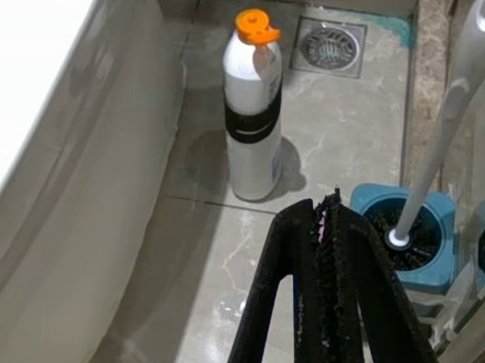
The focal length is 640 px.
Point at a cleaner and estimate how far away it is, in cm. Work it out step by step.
Position in the image: (253, 119)
Opposite edges: (224, 105), (281, 105)
Apparent span = 281 - 224 = 57 px
Actual span ≈ 5.9 cm
Depth = focal length × actual span / apparent span = 640 × 5.9 / 57 = 66.2 cm
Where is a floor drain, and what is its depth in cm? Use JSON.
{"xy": [331, 47], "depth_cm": 90.5}
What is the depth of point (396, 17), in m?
0.92
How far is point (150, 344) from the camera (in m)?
0.73
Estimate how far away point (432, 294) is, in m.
0.57
